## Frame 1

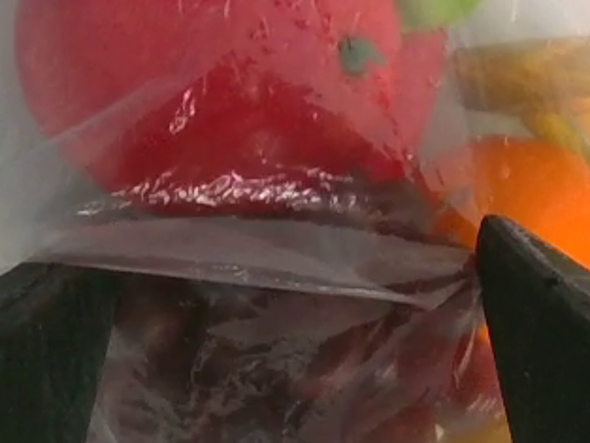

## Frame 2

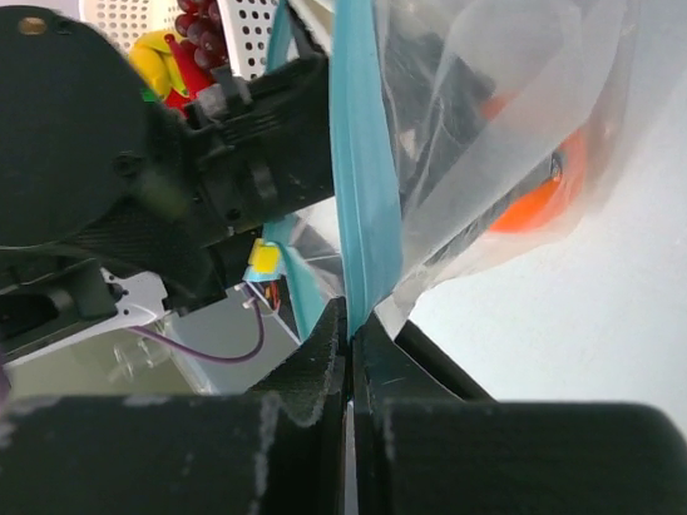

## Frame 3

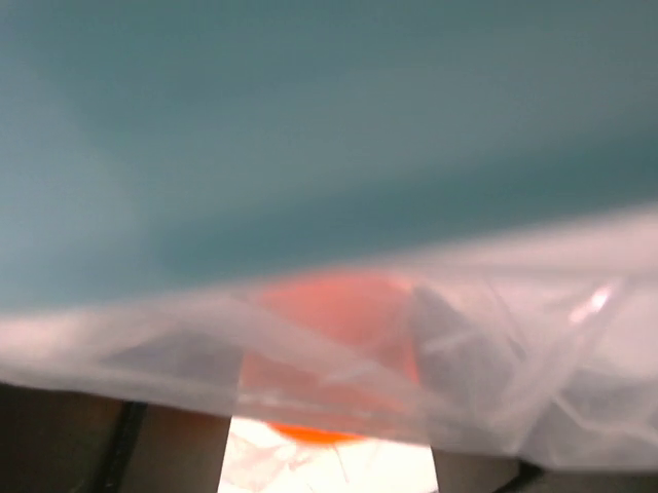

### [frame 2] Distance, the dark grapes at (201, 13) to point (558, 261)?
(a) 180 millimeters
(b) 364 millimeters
(b)

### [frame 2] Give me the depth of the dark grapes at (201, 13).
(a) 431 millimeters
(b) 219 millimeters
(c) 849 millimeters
(a)

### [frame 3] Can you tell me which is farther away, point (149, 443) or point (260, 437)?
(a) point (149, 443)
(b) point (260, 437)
(b)

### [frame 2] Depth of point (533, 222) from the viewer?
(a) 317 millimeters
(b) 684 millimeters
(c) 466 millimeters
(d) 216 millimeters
(a)

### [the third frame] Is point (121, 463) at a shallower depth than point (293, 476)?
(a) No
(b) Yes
(b)

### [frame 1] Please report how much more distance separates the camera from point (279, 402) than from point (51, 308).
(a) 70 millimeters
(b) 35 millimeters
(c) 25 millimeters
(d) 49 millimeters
(d)

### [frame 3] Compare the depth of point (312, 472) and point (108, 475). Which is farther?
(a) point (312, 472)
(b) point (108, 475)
(a)

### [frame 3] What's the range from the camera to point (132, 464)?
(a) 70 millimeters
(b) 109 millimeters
(a)

